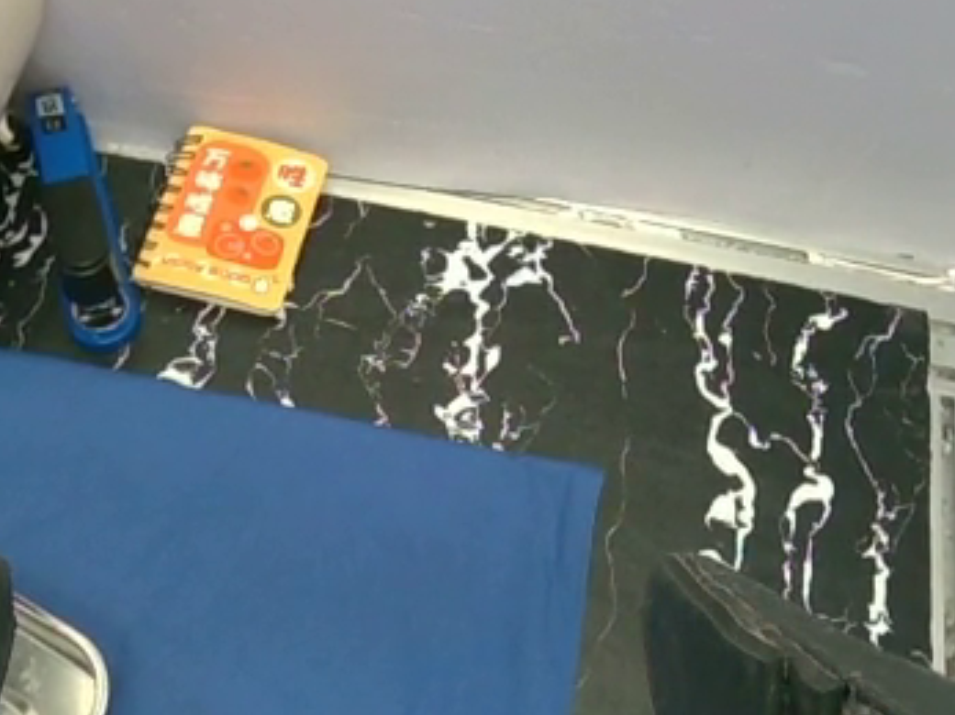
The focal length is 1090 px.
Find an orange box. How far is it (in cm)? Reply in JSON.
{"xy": [232, 224], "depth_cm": 57.6}
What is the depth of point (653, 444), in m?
0.544
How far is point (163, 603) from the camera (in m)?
0.492
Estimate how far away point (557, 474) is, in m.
0.525
